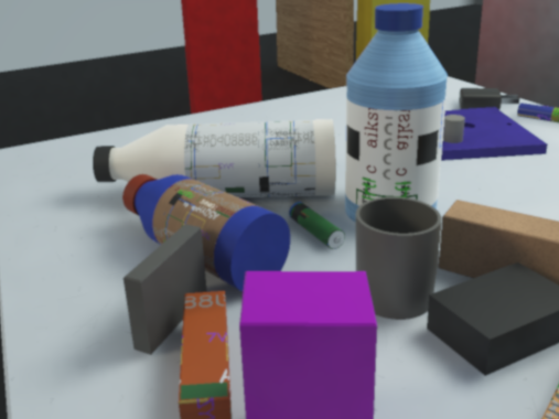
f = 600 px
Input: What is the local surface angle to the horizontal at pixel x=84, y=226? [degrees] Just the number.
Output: 0
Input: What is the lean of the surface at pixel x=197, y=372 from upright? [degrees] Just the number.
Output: 90
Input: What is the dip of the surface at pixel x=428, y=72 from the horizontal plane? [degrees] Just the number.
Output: 56
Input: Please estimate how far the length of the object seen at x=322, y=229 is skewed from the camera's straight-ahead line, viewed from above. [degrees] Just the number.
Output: 29
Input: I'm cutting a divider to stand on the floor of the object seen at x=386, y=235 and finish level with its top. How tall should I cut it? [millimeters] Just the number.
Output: 46
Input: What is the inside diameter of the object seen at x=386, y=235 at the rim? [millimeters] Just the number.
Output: 41
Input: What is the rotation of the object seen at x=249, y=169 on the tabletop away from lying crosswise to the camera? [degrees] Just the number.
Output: 0
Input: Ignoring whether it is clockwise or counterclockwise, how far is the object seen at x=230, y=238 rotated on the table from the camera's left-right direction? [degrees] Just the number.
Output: 43
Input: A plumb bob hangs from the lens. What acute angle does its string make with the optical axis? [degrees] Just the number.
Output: 63
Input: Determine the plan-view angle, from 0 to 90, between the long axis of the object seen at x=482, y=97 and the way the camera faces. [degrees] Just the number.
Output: 78
